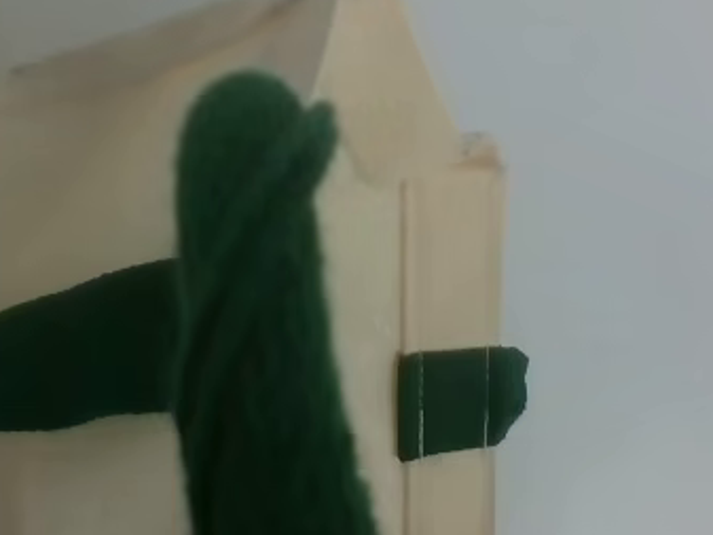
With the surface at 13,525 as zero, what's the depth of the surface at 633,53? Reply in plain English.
Close to 0.136 m.
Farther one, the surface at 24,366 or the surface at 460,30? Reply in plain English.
It would be the surface at 460,30.
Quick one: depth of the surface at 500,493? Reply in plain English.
The depth is 0.484 m.
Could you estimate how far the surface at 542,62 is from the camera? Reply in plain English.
Estimated at 0.536 m.
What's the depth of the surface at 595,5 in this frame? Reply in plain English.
0.548 m, roughly.
